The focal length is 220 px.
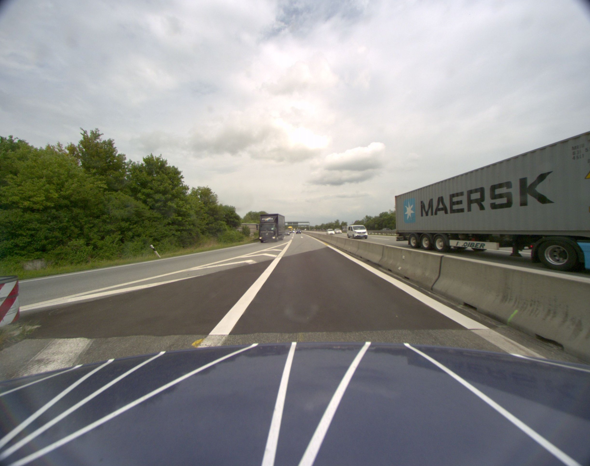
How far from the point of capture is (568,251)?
6.44m

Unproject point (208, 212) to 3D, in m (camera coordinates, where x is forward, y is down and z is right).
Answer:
(29.88, -2.80, -11.83)

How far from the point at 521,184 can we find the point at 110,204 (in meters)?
22.9

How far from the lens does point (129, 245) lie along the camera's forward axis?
16.7 meters

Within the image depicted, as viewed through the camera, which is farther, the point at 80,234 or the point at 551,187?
the point at 80,234

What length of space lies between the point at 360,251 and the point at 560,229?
6.87 m

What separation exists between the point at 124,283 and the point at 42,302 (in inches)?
82.4

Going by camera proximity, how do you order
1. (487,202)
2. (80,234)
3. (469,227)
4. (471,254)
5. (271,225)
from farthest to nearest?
(271,225), (80,234), (471,254), (469,227), (487,202)

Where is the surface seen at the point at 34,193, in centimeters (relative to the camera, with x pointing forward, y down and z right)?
(1251, -227, -1491)

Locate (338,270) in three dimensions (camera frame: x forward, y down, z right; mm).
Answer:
(8381, 1456, 1671)

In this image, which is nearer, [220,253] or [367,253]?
[367,253]

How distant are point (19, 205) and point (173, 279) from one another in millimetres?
12151

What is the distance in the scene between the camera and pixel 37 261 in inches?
494

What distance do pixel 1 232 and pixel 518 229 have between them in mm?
23630

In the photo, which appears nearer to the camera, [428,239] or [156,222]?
[428,239]

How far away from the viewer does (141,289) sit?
6.77 metres

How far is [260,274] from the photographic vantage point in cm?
829

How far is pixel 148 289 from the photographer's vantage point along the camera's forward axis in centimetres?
677

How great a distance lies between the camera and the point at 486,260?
9.49 metres

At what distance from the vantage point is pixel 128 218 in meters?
17.1

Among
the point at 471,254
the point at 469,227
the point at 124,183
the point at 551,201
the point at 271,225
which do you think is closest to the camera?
the point at 551,201

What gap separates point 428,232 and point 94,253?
71.1ft

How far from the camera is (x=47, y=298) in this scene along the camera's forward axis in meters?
6.35
